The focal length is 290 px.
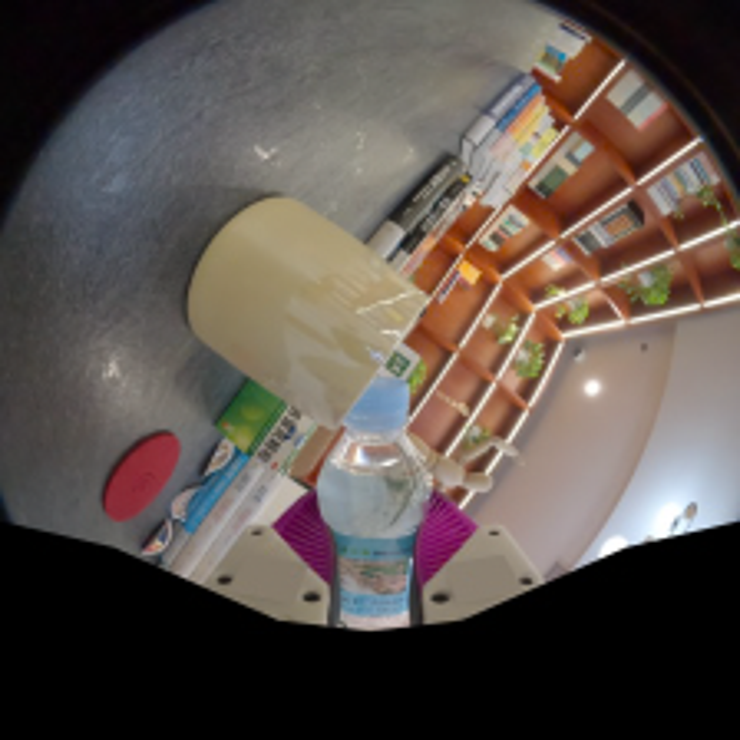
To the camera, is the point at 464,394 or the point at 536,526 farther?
the point at 464,394

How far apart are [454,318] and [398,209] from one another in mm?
2274

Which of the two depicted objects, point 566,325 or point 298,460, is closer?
point 298,460

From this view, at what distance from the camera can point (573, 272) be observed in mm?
1811

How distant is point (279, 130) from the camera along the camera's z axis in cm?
8.0

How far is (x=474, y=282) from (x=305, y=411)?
2.54m

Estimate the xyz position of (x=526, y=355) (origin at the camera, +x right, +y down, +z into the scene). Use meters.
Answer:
(1.370, -0.117, 2.291)

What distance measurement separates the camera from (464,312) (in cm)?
246.5

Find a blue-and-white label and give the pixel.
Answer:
(374, 576)

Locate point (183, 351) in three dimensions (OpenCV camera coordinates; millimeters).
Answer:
(-102, -9, 133)

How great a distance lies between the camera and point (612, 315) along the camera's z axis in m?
1.78

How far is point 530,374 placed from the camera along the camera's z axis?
7.430 feet

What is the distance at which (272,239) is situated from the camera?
0.335 ft

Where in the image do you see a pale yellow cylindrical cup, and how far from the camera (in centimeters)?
(295, 298), 10.1 centimeters

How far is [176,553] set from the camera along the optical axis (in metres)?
0.23

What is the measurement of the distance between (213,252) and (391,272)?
0.08 m

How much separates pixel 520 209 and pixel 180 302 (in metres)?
1.98

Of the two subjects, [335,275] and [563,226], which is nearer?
[335,275]

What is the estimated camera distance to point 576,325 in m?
2.19

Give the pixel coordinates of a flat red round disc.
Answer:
[140, 480]
